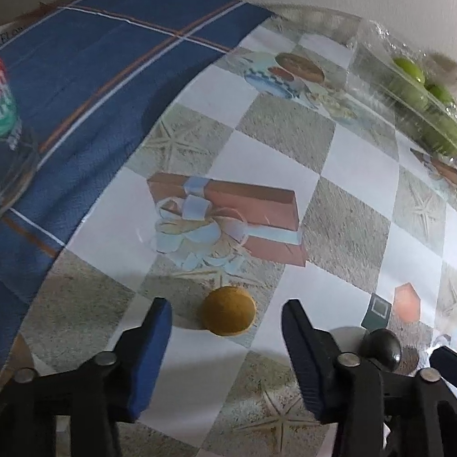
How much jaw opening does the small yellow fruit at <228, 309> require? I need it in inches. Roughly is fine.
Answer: about 1 inch
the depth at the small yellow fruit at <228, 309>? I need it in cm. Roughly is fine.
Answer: about 13 centimetres
